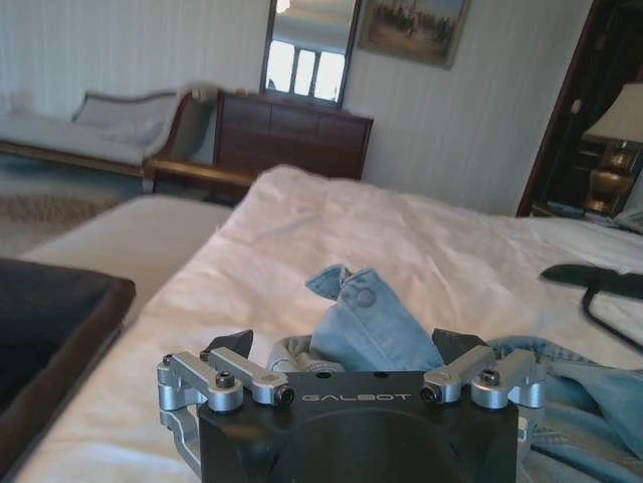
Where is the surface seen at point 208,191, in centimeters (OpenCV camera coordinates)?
(-94.2, -44.2, 322.6)

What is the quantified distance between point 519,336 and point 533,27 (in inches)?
142.65

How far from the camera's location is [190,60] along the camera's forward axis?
3252 mm

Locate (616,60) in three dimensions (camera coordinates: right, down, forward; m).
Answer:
(2.278, -1.442, 3.074)

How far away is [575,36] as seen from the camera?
3253mm

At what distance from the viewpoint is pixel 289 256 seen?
71.6cm

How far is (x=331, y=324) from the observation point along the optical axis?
373 millimetres

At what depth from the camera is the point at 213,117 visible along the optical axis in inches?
123.72

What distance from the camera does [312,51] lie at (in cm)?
322.2

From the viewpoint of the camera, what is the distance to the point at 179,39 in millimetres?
3197

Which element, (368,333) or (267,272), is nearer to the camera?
(368,333)

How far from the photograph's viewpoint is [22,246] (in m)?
1.907

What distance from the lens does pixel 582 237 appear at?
132.1cm

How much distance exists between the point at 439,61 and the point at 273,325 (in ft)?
11.094

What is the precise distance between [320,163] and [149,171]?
5.337 feet

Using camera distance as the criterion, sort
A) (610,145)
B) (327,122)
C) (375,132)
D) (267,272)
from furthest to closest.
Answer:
(375,132) → (327,122) → (610,145) → (267,272)

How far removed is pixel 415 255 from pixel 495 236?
54.7 cm

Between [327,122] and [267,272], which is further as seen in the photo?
[327,122]

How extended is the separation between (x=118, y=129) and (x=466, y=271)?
281.8 centimetres

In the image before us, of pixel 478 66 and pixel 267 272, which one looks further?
pixel 478 66

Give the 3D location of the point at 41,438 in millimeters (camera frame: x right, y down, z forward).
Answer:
(-201, 136, 278)

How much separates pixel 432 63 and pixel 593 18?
4.130ft

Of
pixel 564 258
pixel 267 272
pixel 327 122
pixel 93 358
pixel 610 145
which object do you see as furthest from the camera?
pixel 327 122
